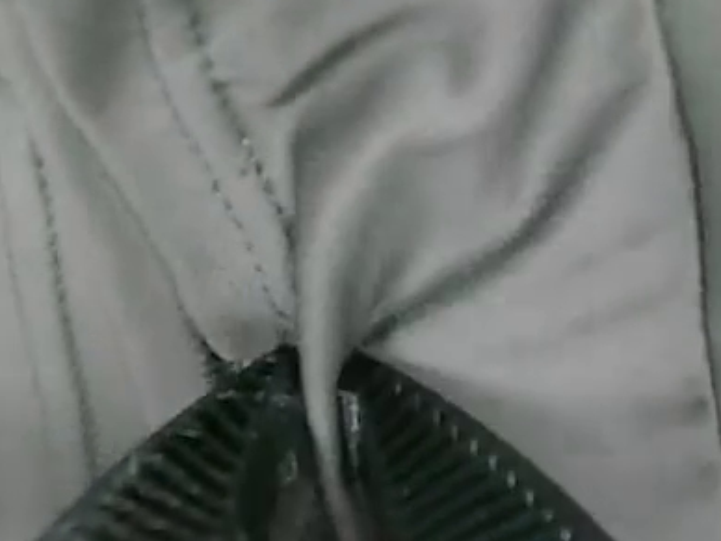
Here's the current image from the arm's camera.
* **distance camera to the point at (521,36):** 101 millimetres
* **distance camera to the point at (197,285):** 113 millimetres
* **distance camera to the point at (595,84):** 106 millimetres
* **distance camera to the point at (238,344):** 118 millimetres
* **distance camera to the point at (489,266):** 116 millimetres
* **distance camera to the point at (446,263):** 114 millimetres
